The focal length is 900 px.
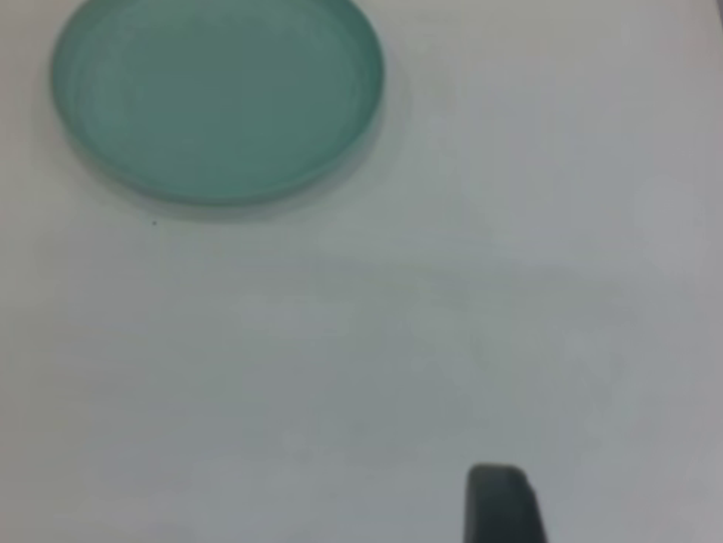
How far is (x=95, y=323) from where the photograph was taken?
1.586ft

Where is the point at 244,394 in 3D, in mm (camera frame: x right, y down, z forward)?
(-61, 64, 467)

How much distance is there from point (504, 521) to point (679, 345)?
0.427 meters

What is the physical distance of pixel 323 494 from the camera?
44.0 cm

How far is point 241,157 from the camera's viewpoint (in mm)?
548

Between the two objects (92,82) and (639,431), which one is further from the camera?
(92,82)

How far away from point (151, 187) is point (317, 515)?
217mm

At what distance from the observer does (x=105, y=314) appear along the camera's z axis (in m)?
0.487

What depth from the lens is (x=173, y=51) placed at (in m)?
0.592

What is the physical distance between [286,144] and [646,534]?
0.300m

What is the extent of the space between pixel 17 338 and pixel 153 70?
20.3 centimetres

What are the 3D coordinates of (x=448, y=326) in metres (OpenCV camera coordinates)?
(0.048, 0.030, 0.499)

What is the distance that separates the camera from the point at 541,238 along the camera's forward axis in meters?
0.536

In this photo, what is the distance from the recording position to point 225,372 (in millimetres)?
473

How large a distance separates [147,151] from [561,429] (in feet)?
0.953

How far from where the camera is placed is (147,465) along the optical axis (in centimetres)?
44.1

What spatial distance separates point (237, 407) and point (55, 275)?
131 mm

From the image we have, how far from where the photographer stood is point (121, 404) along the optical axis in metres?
0.458

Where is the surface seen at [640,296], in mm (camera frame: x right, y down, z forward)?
(158, 15, 518)

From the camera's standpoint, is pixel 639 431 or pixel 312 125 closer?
pixel 639 431

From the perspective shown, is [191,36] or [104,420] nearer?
[104,420]
